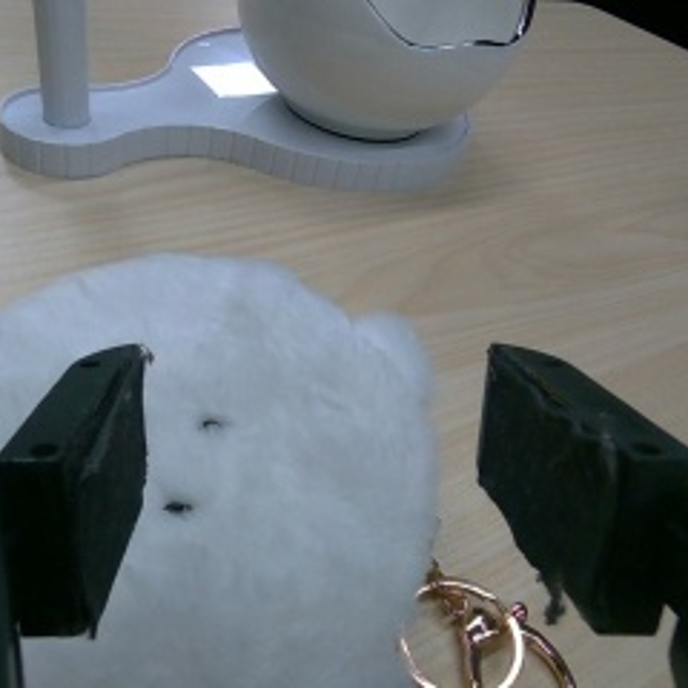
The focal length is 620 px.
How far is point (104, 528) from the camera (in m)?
0.079
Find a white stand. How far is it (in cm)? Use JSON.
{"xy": [207, 110], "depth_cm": 29.8}
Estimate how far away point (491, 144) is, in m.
0.363
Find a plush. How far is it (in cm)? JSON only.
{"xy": [270, 580], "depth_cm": 13.9}
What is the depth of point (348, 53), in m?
0.252
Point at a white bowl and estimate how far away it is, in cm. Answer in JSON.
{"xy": [379, 67], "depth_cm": 25.3}
